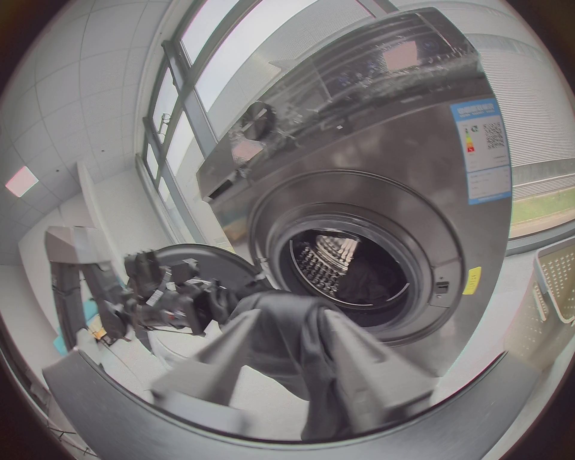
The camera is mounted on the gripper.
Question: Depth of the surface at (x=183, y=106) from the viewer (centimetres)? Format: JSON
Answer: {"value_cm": 104.7}

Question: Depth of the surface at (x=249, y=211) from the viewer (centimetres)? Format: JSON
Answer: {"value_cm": 33.0}

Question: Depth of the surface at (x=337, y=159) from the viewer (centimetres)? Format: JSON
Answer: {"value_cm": 18.2}

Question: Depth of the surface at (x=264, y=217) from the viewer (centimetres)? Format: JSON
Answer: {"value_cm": 31.7}

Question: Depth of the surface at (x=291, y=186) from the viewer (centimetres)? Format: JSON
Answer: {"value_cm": 24.4}

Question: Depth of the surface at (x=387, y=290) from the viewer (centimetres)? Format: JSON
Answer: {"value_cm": 33.7}

